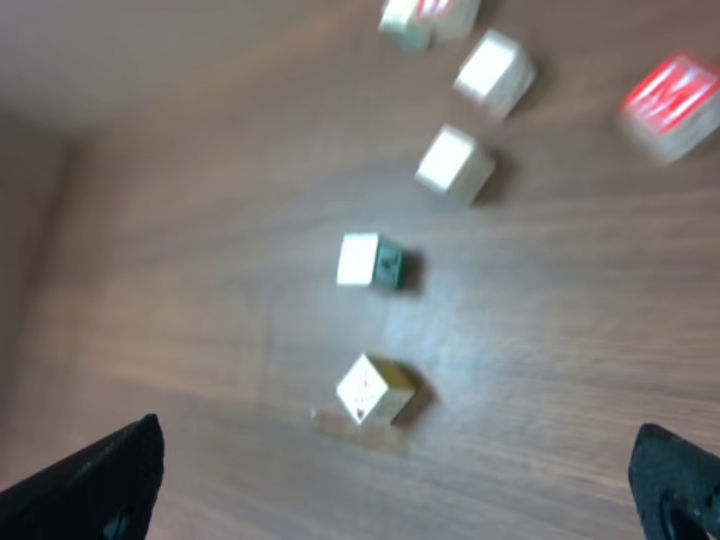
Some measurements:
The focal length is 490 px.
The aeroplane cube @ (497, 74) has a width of 4.0 centimetres.
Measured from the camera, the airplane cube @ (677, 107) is 22.2 centimetres away.
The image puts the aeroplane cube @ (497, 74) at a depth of 29.3 centimetres.
